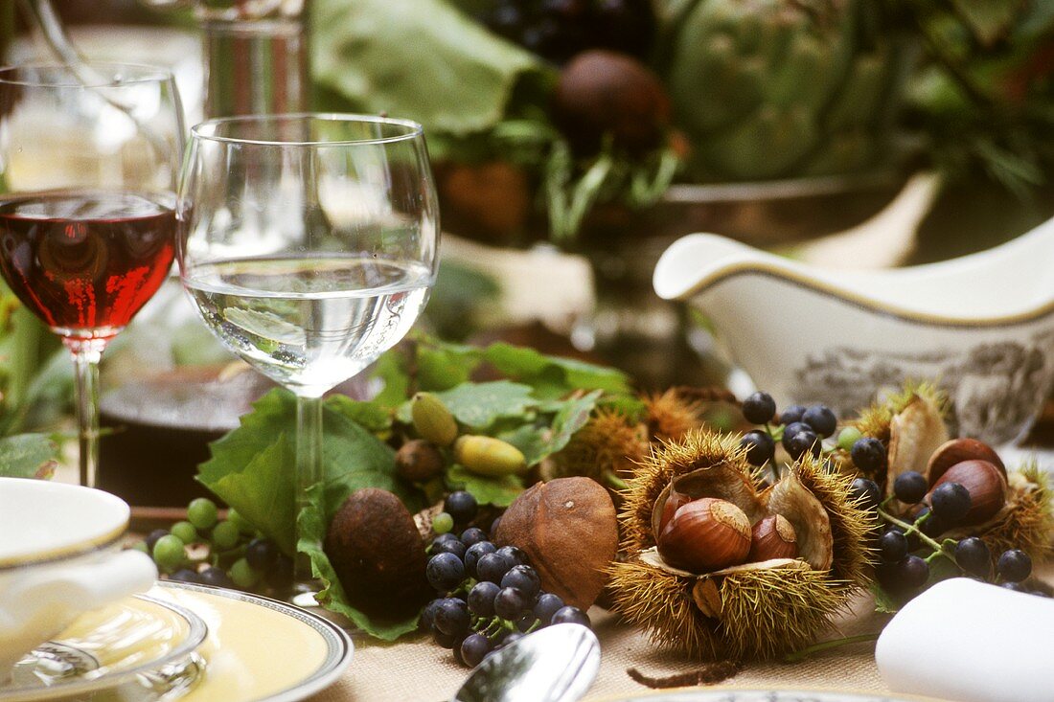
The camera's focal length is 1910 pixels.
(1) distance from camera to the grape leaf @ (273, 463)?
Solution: 64.4 cm
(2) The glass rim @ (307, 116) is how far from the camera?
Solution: 65.2 cm
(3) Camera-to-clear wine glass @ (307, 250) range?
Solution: 62.5 cm
